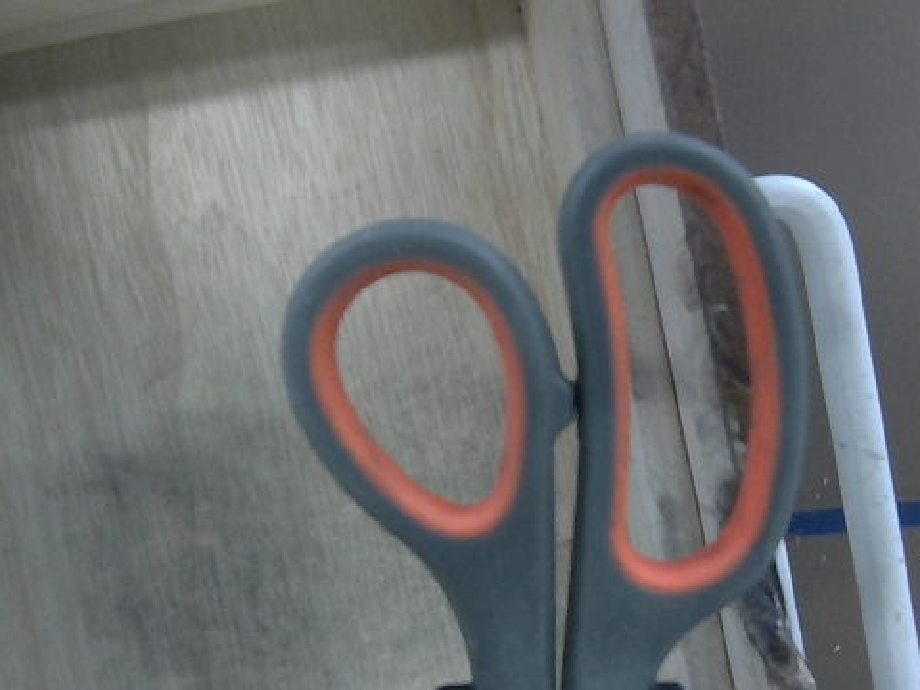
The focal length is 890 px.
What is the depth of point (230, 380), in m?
0.228
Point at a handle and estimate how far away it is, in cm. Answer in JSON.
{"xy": [635, 604], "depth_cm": 14.4}
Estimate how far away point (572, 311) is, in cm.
14.1
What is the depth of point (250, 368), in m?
0.228
